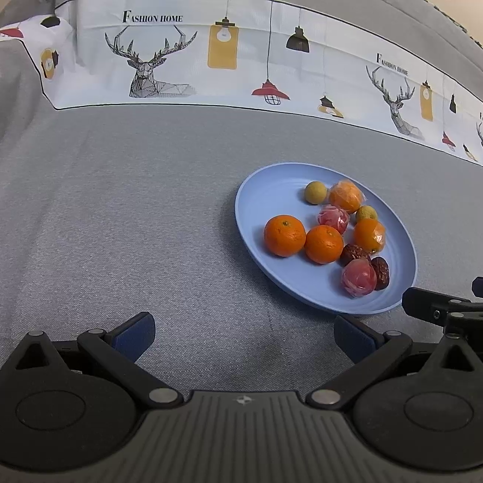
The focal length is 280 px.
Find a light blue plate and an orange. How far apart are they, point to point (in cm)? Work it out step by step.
Light blue plate: pixel (272, 191), depth ~ 30.3 cm
Orange: pixel (284, 230), depth ~ 23.4 cm
Gap across the image ~ 4.8 cm
Depth gap = 30.3 - 23.4 = 6.9 cm
Straight-line distance = sqrt(gap across the image**2 + depth gap**2) = sqrt(4.8**2 + 6.9**2) = 8.4 cm
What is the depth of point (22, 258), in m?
0.187
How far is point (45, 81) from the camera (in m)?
0.310
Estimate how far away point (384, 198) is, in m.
0.364
